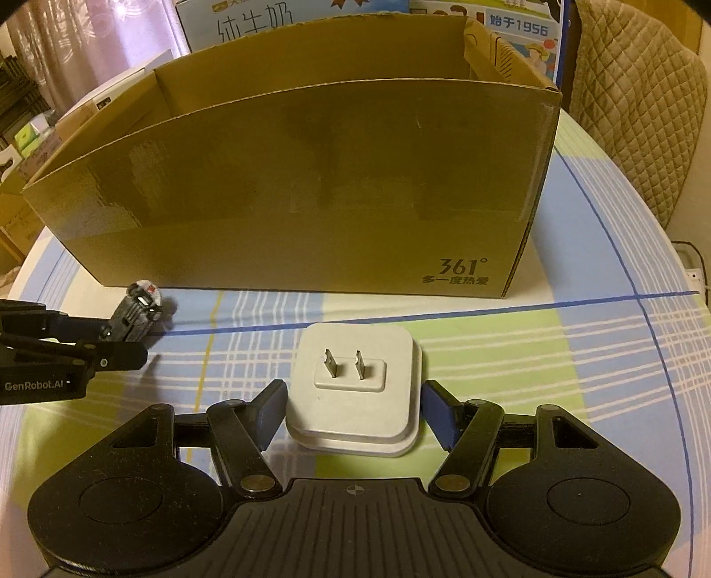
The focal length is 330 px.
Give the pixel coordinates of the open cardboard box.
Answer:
[311,191]

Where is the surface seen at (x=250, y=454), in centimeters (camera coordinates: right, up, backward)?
(-2.4, -3.3, -6.7)

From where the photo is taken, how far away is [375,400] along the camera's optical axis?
12.3 cm

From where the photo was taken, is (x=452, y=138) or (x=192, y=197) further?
(x=192, y=197)

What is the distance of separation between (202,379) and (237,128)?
143 mm

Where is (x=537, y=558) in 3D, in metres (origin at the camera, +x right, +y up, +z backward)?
(0.028, -0.038, -0.034)

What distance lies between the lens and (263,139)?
0.369 ft

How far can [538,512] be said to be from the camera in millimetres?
44

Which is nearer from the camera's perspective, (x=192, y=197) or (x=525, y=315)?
(x=192, y=197)

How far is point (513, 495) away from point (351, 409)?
79mm

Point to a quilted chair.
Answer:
(640, 102)

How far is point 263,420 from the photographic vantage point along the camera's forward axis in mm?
104

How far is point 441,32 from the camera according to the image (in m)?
0.204

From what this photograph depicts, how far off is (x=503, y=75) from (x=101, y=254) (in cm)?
28.7

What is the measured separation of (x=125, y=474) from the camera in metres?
0.050

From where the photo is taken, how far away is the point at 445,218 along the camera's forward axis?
13.8cm

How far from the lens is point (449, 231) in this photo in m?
0.144

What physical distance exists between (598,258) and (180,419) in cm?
26.1

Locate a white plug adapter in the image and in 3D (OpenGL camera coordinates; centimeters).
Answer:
(356,383), at (0.0, -2.9, -12.6)

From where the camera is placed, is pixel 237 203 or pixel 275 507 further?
pixel 237 203
